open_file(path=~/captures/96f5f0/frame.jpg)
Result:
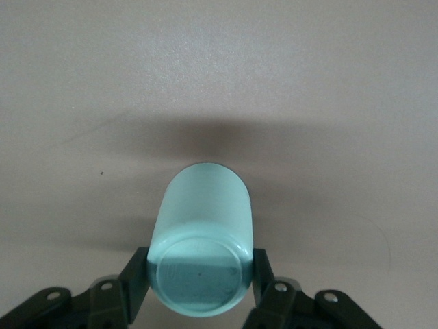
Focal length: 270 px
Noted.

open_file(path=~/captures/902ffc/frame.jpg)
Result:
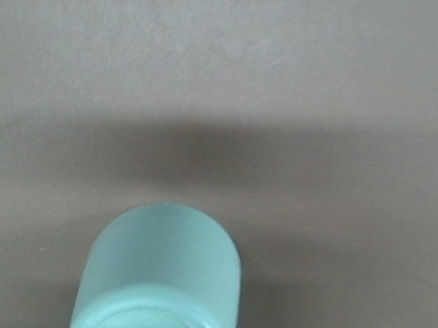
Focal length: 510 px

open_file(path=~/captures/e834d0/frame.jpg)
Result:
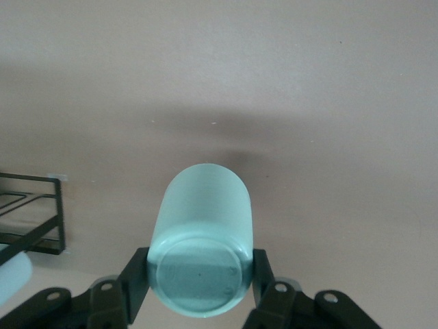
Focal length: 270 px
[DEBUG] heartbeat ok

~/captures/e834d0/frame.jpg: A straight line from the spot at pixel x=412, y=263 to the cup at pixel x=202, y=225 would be 44.5 cm long.
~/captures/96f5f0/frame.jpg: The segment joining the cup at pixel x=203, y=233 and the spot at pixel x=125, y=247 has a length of 11.8 cm.
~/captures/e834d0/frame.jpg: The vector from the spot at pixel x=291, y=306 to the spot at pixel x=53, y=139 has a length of 41.8 cm.
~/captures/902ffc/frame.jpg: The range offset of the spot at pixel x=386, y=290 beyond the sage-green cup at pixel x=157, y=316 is 8.5 cm.
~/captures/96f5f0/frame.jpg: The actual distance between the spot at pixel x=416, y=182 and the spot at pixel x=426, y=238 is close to 5.2 cm.
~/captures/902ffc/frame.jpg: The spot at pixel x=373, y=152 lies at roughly 23.9 cm from the camera.
